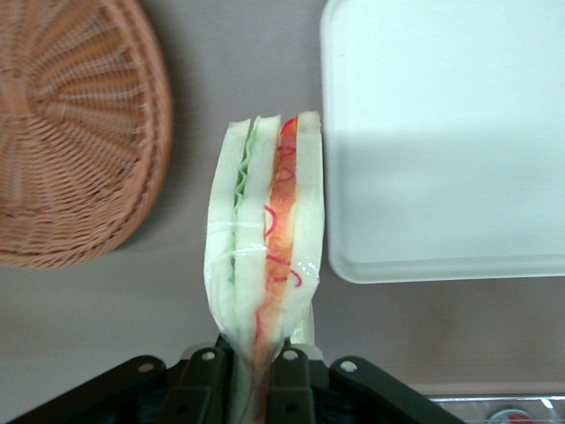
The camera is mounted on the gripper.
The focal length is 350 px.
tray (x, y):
(x=445, y=130)
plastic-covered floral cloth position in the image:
not in frame
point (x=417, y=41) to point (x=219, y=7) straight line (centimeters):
16.2
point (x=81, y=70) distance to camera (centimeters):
29.1
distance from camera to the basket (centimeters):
31.0
